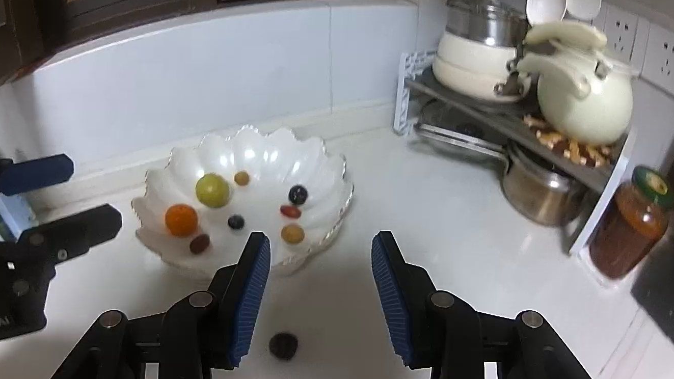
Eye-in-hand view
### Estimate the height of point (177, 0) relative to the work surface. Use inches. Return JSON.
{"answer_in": 11.1}

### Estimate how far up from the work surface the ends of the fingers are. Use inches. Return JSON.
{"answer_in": 8.0}

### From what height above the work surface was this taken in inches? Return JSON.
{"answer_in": 12.0}

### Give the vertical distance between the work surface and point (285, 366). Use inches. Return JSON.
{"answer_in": 0.0}

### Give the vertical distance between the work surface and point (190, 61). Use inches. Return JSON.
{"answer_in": 7.5}

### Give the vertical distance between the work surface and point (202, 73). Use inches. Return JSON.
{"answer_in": 6.5}

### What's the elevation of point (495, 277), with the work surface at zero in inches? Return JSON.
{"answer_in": 0.0}

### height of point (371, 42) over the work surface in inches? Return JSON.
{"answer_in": 7.0}

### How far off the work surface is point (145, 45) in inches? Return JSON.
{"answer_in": 9.1}

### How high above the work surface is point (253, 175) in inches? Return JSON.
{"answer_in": 0.6}

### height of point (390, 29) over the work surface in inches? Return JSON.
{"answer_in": 7.9}

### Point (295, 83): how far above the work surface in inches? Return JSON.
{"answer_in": 4.7}

